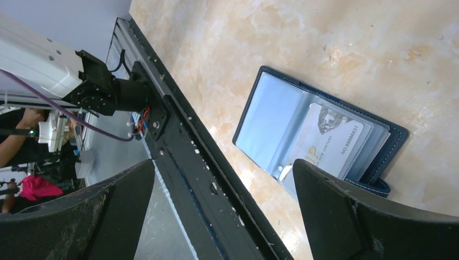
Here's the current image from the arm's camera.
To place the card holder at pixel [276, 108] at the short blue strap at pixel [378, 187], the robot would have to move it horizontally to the right in the image.
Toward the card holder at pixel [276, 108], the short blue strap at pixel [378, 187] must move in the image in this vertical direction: up.
